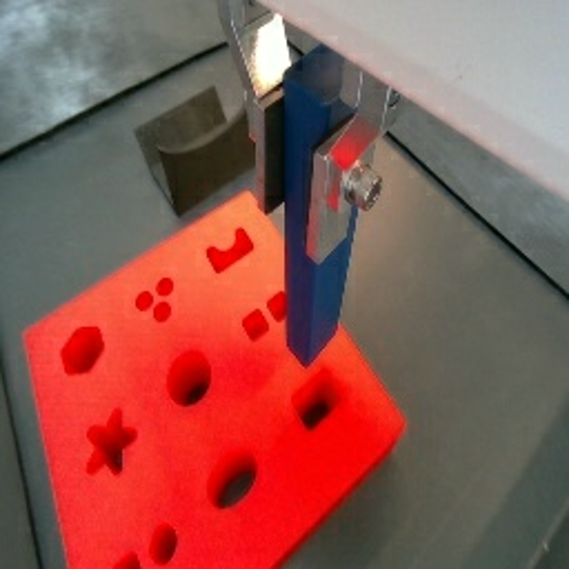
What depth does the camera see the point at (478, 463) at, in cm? 28.8
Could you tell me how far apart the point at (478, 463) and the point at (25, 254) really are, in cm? 49.9
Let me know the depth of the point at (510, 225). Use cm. 38.5
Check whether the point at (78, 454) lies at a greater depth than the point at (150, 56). No
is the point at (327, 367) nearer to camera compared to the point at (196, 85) Yes
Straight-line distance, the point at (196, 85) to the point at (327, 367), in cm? 43.1
